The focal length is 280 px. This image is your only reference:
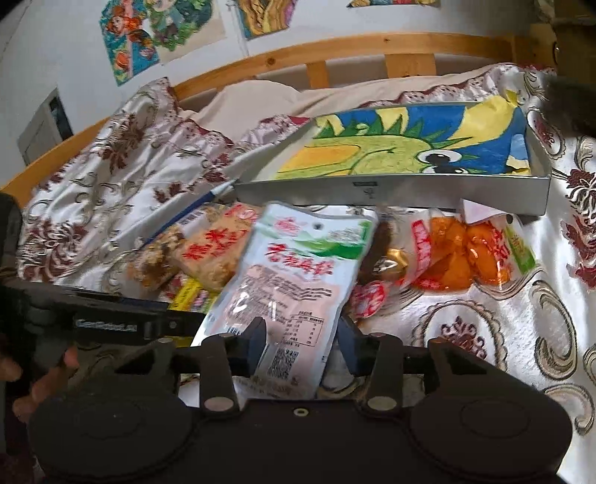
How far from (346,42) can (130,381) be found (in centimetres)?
70.2

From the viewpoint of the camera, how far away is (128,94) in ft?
2.475

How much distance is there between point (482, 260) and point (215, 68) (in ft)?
2.752

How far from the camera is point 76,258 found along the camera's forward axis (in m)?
0.339

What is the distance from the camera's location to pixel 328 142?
0.437m

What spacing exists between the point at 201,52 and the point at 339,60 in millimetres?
422

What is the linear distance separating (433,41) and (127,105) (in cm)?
75.0

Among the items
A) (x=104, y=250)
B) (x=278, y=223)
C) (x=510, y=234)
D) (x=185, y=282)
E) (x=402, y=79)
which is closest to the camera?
(x=510, y=234)

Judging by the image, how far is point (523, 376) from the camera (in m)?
0.110

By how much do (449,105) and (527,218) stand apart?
0.263 metres

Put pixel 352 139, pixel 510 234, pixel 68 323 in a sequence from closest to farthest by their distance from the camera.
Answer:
pixel 68 323 → pixel 510 234 → pixel 352 139

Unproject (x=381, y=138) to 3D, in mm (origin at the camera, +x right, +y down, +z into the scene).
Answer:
(121, -179, 382)

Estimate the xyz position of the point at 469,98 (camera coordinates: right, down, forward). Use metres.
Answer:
(0.296, -0.279, 0.365)

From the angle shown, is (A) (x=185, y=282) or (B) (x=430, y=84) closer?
(A) (x=185, y=282)

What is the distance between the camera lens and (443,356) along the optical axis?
0.075 metres

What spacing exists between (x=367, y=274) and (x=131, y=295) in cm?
23.5

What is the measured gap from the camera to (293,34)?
55.6 cm

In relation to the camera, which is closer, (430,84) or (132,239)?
(132,239)

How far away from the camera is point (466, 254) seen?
0.173 m

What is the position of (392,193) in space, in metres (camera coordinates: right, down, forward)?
(0.081, -0.056, 0.234)

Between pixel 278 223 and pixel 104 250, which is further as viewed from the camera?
pixel 104 250

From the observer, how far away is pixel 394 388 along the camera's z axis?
0.062m

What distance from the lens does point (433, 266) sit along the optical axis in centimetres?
17.7
